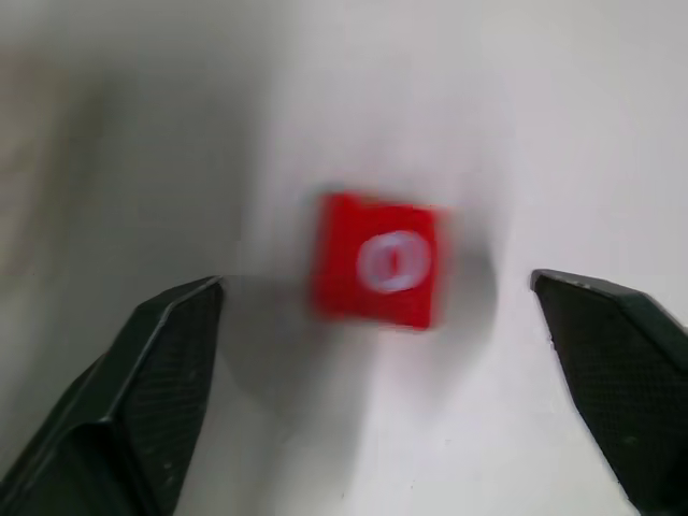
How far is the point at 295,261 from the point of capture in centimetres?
11.5

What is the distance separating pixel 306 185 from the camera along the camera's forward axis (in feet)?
0.389

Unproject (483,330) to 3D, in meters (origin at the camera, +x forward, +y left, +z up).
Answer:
(0.120, -0.041, -0.021)

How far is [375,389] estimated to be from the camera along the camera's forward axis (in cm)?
11.5

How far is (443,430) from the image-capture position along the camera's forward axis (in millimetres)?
117

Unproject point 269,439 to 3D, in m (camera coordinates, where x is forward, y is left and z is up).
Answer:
(0.109, 0.018, -0.047)

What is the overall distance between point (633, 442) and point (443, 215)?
7.1 centimetres

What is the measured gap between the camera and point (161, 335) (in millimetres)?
67

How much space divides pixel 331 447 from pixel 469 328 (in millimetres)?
50

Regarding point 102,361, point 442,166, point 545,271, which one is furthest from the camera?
point 442,166

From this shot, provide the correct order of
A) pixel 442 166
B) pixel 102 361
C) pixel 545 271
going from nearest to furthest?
pixel 102 361 < pixel 545 271 < pixel 442 166

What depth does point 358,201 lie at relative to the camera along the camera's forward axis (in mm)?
108

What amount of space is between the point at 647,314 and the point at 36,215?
0.425ft

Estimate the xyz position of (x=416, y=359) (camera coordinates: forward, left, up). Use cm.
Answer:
(11.7, -2.1, -2.8)

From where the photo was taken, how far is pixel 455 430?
0.118 meters

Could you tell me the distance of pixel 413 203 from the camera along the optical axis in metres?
0.122

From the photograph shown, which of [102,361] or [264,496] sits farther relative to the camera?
[264,496]

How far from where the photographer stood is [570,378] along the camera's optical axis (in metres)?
0.087

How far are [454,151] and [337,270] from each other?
0.054 meters

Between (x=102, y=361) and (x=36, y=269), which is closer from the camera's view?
(x=102, y=361)

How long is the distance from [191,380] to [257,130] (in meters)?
0.071

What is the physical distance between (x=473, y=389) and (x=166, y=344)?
86 mm

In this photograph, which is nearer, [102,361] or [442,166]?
[102,361]
